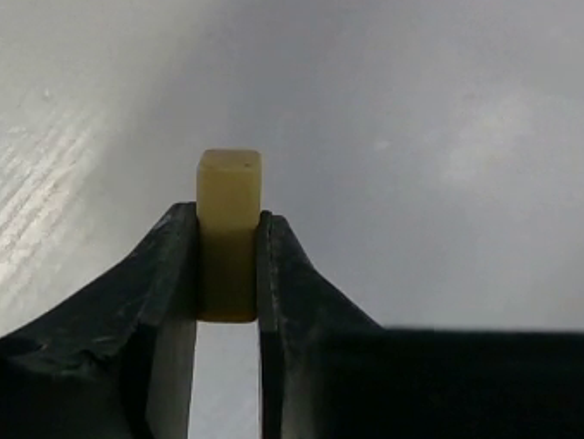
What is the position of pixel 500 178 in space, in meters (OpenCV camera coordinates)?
(0.072, -0.015, 0.237)

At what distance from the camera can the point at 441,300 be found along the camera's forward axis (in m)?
0.239

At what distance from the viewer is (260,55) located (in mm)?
214

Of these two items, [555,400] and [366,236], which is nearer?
[555,400]

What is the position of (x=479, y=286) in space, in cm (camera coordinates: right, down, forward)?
(6.5, 2.3, 24.1)

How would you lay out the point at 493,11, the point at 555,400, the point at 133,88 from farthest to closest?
1. the point at 493,11
2. the point at 133,88
3. the point at 555,400

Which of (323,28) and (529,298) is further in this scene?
(529,298)

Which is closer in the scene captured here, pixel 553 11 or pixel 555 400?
pixel 555 400

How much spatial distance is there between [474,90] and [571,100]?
37mm

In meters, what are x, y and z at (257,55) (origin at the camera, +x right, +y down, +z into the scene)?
(-0.011, -0.053, 0.213)

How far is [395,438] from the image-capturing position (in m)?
0.033

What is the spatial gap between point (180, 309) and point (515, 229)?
0.541 ft

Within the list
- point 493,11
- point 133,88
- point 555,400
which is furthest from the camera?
point 493,11

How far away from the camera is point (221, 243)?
138mm

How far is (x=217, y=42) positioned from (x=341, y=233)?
7.5 centimetres

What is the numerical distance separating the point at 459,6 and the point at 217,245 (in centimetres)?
13.7

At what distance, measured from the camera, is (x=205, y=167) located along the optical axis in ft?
0.453

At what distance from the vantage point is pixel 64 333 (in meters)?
0.080

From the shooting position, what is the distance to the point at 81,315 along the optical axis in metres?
0.087

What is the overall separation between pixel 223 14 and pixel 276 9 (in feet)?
0.057

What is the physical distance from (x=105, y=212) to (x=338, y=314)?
13.6cm

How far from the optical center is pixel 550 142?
0.786 ft

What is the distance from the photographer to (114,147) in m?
0.208
